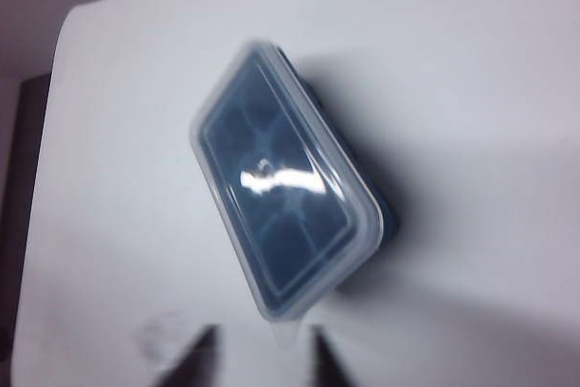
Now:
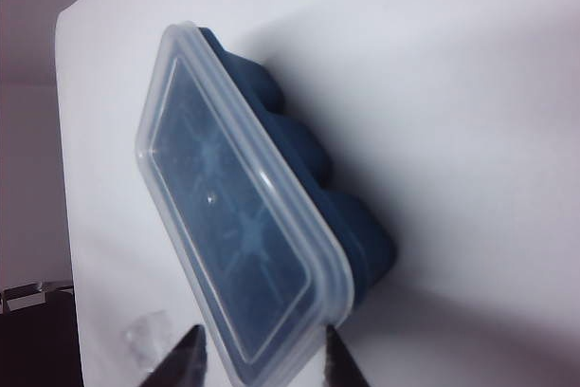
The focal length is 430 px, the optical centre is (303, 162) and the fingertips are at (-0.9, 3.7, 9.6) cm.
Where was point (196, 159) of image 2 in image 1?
[249, 140]
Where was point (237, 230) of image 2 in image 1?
[282, 194]
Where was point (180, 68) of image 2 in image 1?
[252, 71]
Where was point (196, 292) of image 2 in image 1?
[235, 244]
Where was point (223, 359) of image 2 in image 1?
[253, 293]
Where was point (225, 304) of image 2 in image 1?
[261, 251]
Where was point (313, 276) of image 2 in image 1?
[351, 219]
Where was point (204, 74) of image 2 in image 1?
[276, 76]
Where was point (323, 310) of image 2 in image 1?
[358, 246]
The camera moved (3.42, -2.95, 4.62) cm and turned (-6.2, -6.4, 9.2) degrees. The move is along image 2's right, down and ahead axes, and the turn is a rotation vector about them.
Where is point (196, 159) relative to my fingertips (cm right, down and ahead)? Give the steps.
In image 1: (249, 140)
Lens distortion: small
With the camera's turn undone = (249, 140) rotated by (6.2, 6.4, -9.2) degrees = (290, 99)
Parallax in x = 290 − 196 = 94 px
Pixels from centre = 290 − 303 = -13 px
Depth = (focal length × move right − pixels from centre × move ahead) / parallax = (430 × 3.42 − (-13) × 4.62) / 94 = (1470.6 − (-60.06)) / 94 = 1530.66 / 94 = 16.3 cm
Right of the camera = (x − centre x) × depth / focal length = (196 − 303) × 16.3 / 430 = -4.1 cm
Down from the camera = (y − centre y) × depth / focal length = (159 − 162) × 16.3 / 430 = -0.1 cm
From the fingertips = (right, down, depth) − fingertips = (-4.1, -0.1, 16.3) − (-0.9, 3.7, 9.6) = (-3.2, -3.8, 6.7) cm
Between the fingers? no
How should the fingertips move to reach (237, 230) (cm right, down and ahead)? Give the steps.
In image 1: (282, 194)
Lens distortion: small
With the camera's turn undone = (282, 194) rotated by (6.2, 6.4, -9.2) degrees = (332, 147)
Parallax in x = 332 − 237 = 95 px
Pixels from centre = 332 − 303 = 29 px
Depth = (focal length × move right − pixels from centre × move ahead) / parallax = (430 × 3.42 − 29 × 4.62) / 95 = (1470.6 − 133.98) / 95 = 1336.62 / 95 = 14.1 cm
Right of the camera = (x − centre x) × depth / focal length = (237 − 303) × 14.1 / 430 = -2.2 cm
Down from the camera = (y − centre y) × depth / focal length = (230 − 162) × 14.1 / 430 = 2.2 cm
From the fingertips = (right, down, depth) − fingertips = (-2.2, 2.2, 14.1) − (-0.9, 3.7, 9.6) = (-1.3, -1.5, 4.5) cm
Between the fingers? no
